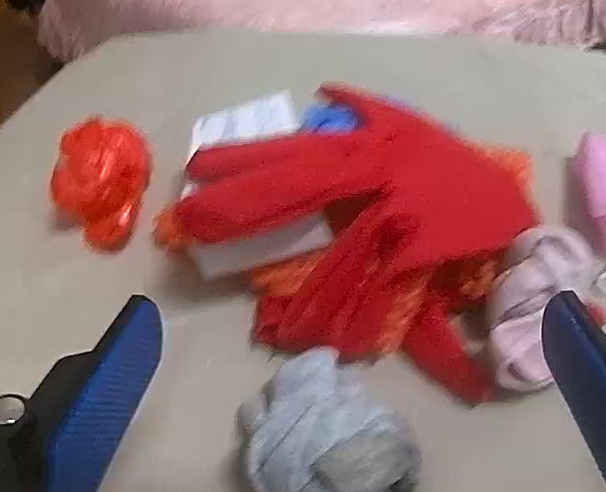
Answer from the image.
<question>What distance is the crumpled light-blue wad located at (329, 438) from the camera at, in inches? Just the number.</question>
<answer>6.0</answer>
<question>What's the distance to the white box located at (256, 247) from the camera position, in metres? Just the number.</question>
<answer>0.218</answer>
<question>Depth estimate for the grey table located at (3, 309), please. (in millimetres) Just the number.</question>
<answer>247</answer>
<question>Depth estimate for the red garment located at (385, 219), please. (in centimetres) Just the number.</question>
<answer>20.0</answer>
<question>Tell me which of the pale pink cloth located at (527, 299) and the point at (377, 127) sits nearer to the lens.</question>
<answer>pale pink cloth located at (527, 299)</answer>
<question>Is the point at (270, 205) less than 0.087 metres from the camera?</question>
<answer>Nope</answer>
